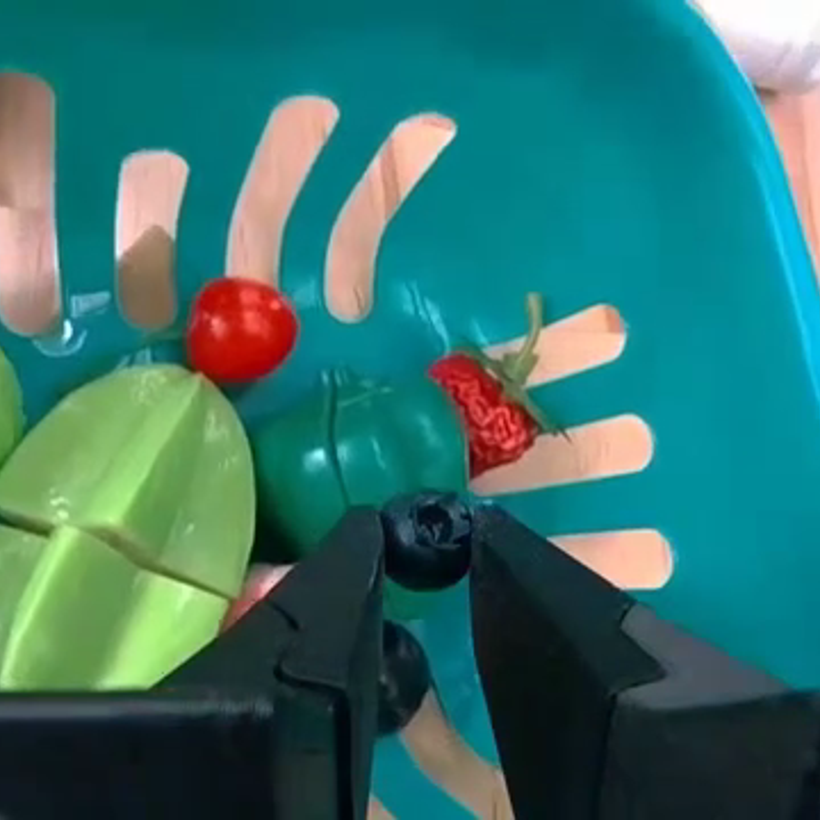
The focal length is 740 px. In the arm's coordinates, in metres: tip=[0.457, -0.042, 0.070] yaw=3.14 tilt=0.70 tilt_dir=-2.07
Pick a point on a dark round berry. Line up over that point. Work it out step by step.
Dark round berry: at (429, 531)
Going straight down, the gripper lands at: (437, 545)
Error right in the picture ≈ -0.004 m
Error up in the picture ≈ 0.002 m
Picture right, in the arm's axes = (cos(yaw), sin(yaw)) = (cos(3.14), sin(3.14)) = (-1.000, 0.002)
Picture up, in the arm's axes = (-sin(yaw), cos(yaw)) = (-0.002, -1.000)
Move = error right × picture right + error up × picture up = -0.004 × (-1.000, 0.002) + 0.002 × (-0.002, -1.000) = (0.004, -0.002) m
New position = tip + move = (0.457, -0.042) + (0.004, -0.002) = (0.461, -0.044) m
Length of the move = √(0.004² + (-0.002)²) = 0.004 m
Lined up before moving (within 0.02 m)? 0.004 < 0.02, so yes
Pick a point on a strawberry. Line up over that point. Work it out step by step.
Strawberry: at (484, 411)
Going straight down, the gripper lands at: (437, 545)
Error right in the picture ≈ 0.035 m
Error up in the picture ≈ 0.035 m
Picture right, in the arm's axes = (cos(yaw), sin(yaw)) = (cos(3.14), sin(3.14)) = (-1.000, 0.002)
Picture up, in the arm's axes = (-sin(yaw), cos(yaw)) = (-0.002, -1.000)
Move = error right × picture right + error up × picture up = 0.035 × (-1.000, 0.002) + 0.035 × (-0.002, -1.000) = (-0.035, -0.035) m
New position = tip + move = (0.457, -0.042) + (-0.035, -0.035) = (0.422, -0.077) m
Length of the move = √((-0.035)² + (-0.035)²) = 0.049 m
Lined up before moving (within 0.02 m)? 0.049 ≥ 0.02, so no
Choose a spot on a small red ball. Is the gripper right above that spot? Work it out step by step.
Small red ball: at (242, 326)
Going straight down, the gripper lands at: (437, 545)
Error right in the picture ≈ -0.020 m
Error up in the picture ≈ 0.052 m
Picture right, in the arm's axes = (cos(yaw), sin(yaw)) = (cos(3.14), sin(3.14)) = (-1.000, 0.002)
Picture up, in the arm's axes = (-sin(yaw), cos(yaw)) = (-0.002, -1.000)
Move = error right × picture right + error up × picture up = -0.020 × (-1.000, 0.002) + 0.052 × (-0.002, -1.000) = (0.020, -0.052) m
New position = tip + move = (0.457, -0.042) + (0.020, -0.052) = (0.477, -0.094) m
Length of the move = √(0.020² + (-0.052)²) = 0.056 m
Lined up (within 0.02 m)? 0.056 ≥ 0.02, so no
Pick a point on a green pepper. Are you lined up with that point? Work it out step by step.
Green pepper: at (347, 456)
Going straight down, the gripper lands at: (437, 545)
Error right in the picture ≈ -0.001 m
Error up in the picture ≈ 0.021 m
Picture right, in the arm's axes = (cos(yaw), sin(yaw)) = (cos(3.14), sin(3.14)) = (-1.000, 0.002)
Picture up, in the arm's axes = (-sin(yaw), cos(yaw)) = (-0.002, -1.000)
Move = error right × picture right + error up × picture up = -0.001 × (-1.000, 0.002) + 0.021 × (-0.002, -1.000) = (0.001, -0.021) m
New position = tip + move = (0.457, -0.042) + (0.001, -0.021) = (0.458, -0.063) m
Length of the move = √(0.001² + (-0.021)²) = 0.021 m
Lined up (within 0.02 m)? 0.021 ≥ 0.02, so no
